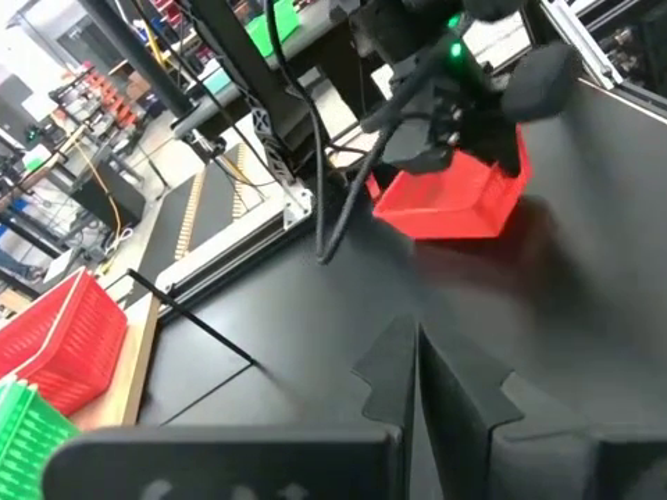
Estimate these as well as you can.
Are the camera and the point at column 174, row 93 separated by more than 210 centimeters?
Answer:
No
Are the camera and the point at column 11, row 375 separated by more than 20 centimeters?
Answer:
Yes
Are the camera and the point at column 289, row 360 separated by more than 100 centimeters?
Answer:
No
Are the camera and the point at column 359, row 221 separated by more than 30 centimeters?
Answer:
Yes
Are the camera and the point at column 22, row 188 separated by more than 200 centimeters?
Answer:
Yes
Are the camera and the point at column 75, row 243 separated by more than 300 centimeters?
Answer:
Yes
